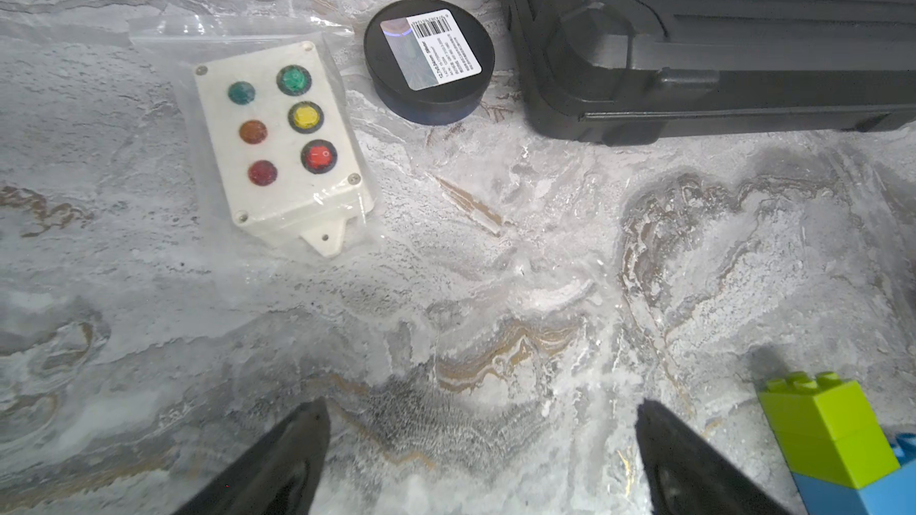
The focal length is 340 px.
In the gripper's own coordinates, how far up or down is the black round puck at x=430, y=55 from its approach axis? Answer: 82 mm up
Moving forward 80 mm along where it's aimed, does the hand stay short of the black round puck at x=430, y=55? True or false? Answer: true
